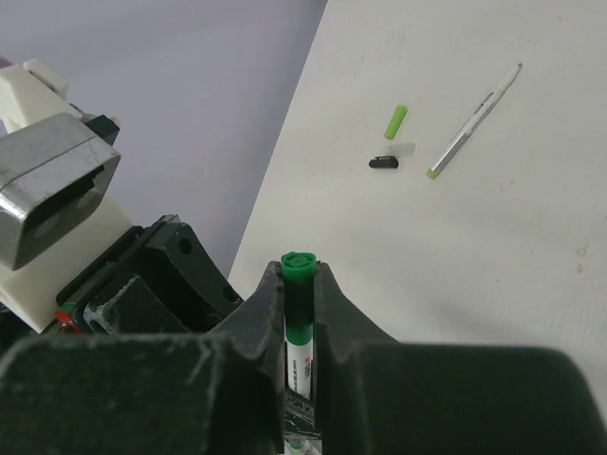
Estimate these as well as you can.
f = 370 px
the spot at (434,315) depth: 0.330m.
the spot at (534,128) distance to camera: 0.308m.
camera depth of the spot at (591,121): 0.274m.
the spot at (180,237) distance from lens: 0.176m.
